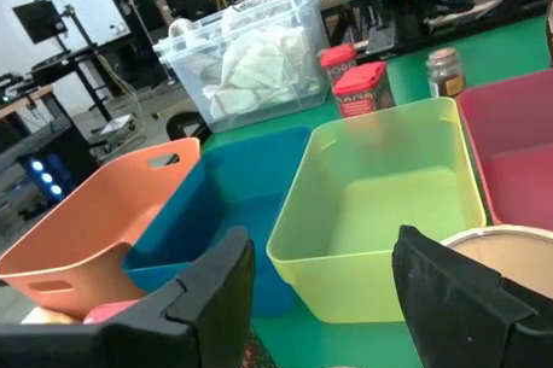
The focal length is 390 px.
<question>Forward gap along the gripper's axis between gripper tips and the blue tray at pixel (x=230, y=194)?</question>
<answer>0.347 m.</answer>
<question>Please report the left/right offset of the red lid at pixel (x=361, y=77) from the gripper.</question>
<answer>0.077 m to the right.</answer>
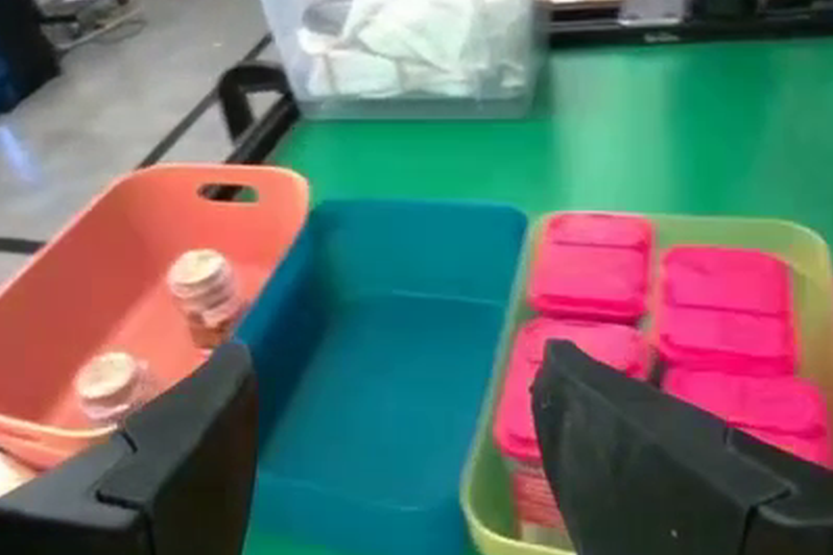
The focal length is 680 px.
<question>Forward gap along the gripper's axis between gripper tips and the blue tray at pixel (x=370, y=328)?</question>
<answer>0.280 m.</answer>
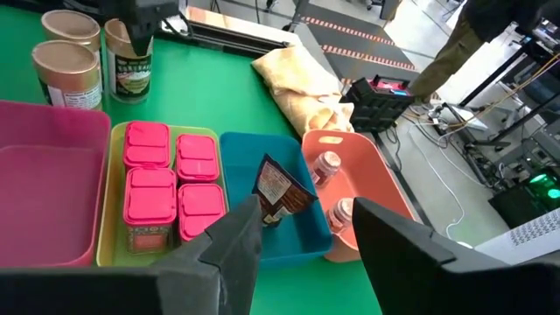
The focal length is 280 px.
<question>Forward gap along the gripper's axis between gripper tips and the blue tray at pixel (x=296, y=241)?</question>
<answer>0.247 m.</answer>
